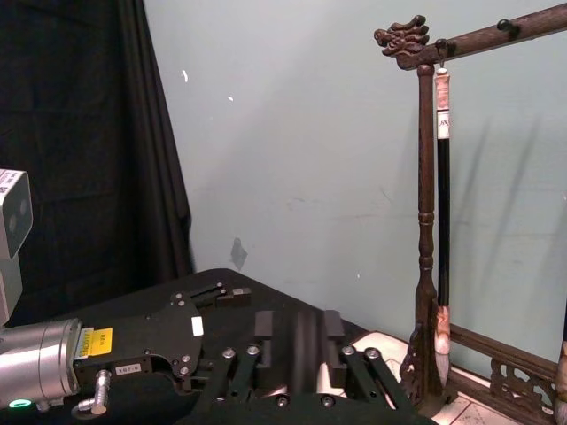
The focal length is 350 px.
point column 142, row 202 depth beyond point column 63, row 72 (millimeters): 127
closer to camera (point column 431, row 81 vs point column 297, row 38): point column 431, row 81
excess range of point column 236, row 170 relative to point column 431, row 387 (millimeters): 389
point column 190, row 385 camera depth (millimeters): 263
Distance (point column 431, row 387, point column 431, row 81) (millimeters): 270
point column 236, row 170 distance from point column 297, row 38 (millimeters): 286
